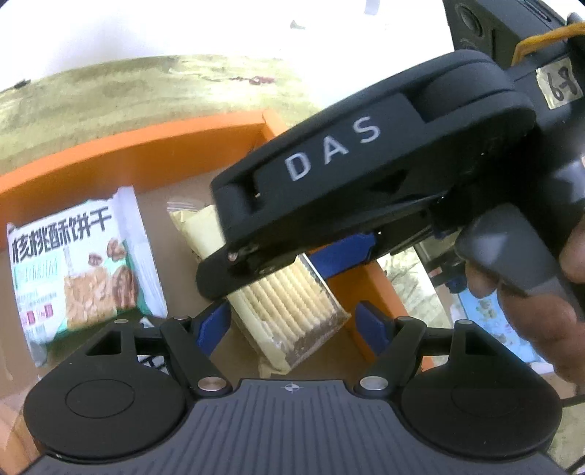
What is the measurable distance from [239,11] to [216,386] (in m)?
0.395

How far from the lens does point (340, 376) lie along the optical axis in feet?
0.609

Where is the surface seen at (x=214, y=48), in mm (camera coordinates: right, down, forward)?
(-108, -266, 302)

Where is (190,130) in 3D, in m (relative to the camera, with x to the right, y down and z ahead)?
(-0.067, -0.073, 0.163)

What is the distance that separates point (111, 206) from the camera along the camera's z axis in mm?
145

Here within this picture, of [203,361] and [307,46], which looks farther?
[307,46]

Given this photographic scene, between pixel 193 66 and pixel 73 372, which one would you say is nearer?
pixel 73 372

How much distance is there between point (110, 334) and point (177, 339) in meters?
0.026

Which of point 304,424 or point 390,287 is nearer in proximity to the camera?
point 304,424

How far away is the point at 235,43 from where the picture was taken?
0.308 metres

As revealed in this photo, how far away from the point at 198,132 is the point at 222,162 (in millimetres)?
48

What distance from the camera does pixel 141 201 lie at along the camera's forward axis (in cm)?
18.1

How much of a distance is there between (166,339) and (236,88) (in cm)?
29.9

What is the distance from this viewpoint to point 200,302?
0.561 ft

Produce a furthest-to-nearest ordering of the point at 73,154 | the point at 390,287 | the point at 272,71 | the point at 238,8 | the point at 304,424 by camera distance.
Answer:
1. the point at 272,71
2. the point at 238,8
3. the point at 390,287
4. the point at 73,154
5. the point at 304,424

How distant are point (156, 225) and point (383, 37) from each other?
0.477 metres

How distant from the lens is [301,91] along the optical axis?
1.086ft

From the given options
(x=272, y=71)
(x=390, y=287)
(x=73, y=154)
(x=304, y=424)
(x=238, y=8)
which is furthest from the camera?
(x=272, y=71)

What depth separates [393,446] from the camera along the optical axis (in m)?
0.040

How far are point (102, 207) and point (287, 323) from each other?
13.2cm

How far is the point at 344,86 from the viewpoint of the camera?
463mm

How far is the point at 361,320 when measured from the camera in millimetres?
120

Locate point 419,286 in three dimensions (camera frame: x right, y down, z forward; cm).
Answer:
(12.8, 4.6, 25.4)
